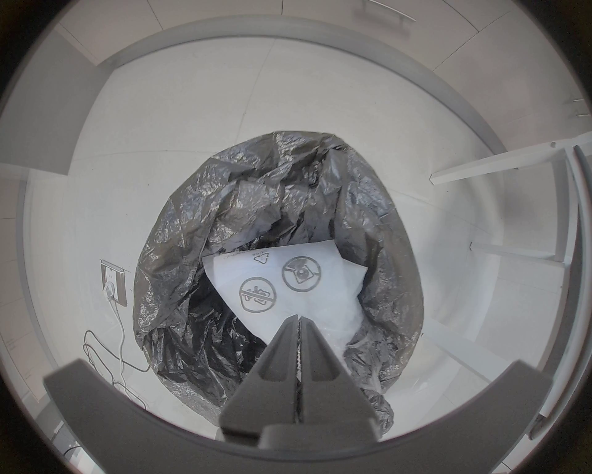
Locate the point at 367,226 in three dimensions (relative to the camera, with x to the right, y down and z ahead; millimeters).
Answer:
(43, -7, 91)

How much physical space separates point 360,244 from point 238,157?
9.0 centimetres

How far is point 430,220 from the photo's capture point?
37.6cm

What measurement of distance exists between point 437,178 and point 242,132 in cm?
53.3

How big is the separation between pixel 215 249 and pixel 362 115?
0.47m

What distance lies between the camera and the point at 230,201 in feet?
0.27

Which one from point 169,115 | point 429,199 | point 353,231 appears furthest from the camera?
point 429,199

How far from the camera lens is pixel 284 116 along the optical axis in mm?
318

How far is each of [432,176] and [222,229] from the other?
54.6 cm

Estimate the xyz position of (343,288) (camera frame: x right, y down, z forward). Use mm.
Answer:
(34, 37, 109)

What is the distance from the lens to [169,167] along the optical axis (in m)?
0.29

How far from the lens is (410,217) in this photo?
0.37 meters

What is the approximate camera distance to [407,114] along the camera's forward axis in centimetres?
35.0

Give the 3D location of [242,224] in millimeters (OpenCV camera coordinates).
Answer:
(-31, -7, 89)

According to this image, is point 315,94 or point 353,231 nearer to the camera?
point 353,231

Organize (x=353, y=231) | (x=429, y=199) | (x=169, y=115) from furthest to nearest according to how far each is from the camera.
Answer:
(x=429, y=199) > (x=169, y=115) > (x=353, y=231)

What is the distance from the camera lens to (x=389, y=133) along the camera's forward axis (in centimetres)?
34.8

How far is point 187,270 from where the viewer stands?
8.8cm

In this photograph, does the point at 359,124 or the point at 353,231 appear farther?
the point at 359,124

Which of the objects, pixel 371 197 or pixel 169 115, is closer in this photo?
pixel 371 197

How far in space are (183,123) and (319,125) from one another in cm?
33.6

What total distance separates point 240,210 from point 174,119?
1.471 ft

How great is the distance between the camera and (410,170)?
0.36 m
